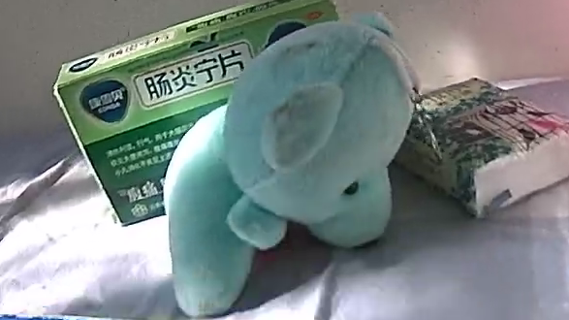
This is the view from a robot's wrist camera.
Q1. If this photo were printed as a transparency, would the green box located at x=130, y=99 appear on the right or left when viewed face-up?
A1. left

Q2. Which side edge of the frame is the green box located at x=130, y=99 farthest from: right or left?
A2. right

